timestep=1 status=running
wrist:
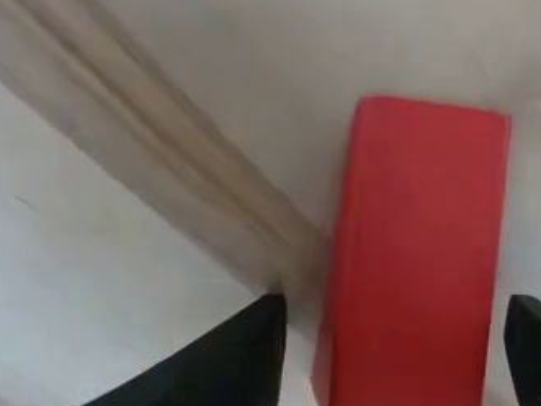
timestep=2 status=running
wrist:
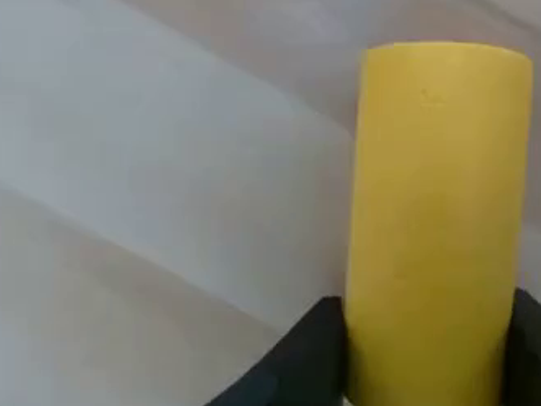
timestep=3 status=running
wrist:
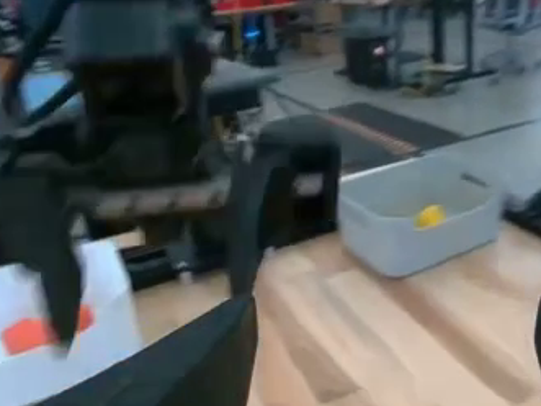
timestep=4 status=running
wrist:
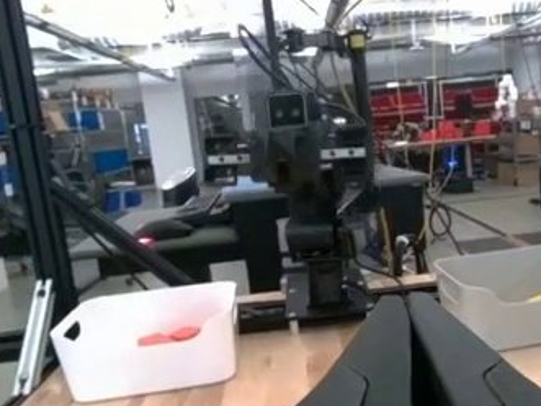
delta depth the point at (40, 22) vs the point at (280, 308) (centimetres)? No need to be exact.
368 cm
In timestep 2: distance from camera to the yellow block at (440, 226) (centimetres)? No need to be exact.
8 cm
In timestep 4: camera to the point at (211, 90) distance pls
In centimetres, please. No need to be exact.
481 cm
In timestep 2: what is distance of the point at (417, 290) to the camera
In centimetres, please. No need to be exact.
8 cm
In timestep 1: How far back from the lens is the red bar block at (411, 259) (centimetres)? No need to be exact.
9 cm
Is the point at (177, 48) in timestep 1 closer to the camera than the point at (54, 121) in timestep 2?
yes
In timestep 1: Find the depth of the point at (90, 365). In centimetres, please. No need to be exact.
12 cm
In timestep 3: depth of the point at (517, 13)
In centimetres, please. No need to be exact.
478 cm
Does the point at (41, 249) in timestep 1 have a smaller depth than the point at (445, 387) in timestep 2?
no
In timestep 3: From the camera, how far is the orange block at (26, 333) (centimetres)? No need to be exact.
56 cm
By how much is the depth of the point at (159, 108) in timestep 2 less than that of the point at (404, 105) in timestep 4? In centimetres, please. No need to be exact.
466 cm
